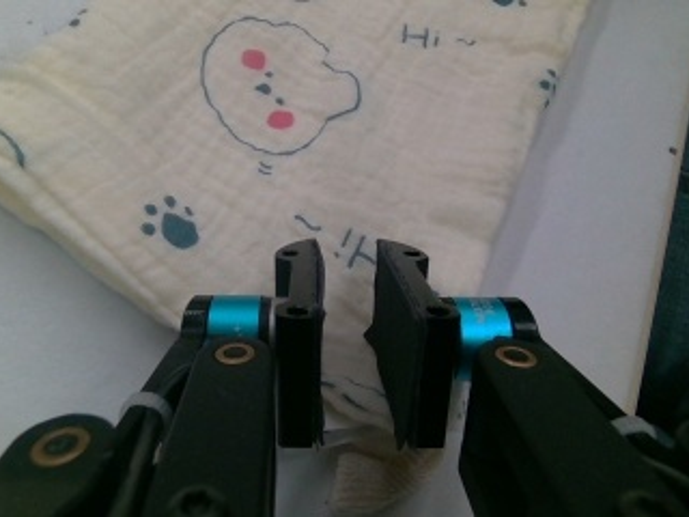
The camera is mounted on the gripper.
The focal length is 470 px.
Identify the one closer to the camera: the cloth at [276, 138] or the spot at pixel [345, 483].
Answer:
Should be the spot at pixel [345, 483].
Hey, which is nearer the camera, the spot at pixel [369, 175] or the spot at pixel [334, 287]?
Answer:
The spot at pixel [334, 287], I think.
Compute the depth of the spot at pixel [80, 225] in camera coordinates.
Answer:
The depth is 9 cm.
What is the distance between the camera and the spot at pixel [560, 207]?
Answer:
Maybe 15 cm.
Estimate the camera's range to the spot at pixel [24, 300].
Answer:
The depth is 11 cm.
